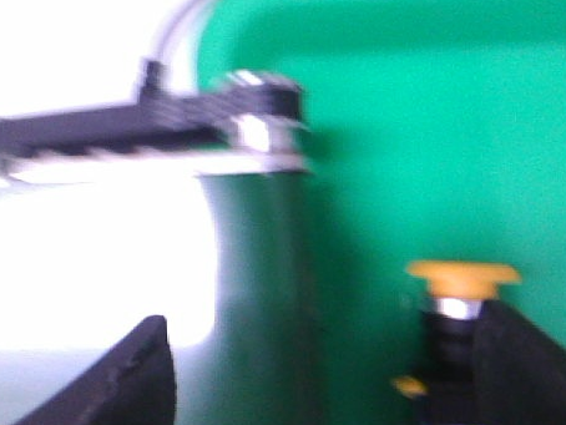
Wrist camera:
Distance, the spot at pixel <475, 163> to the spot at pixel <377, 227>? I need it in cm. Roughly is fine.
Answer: 5
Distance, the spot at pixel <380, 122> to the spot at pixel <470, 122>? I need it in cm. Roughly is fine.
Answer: 4
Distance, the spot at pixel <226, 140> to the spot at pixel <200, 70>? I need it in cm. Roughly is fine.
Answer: 4
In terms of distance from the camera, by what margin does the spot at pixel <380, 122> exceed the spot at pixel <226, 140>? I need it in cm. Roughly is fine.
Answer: 6
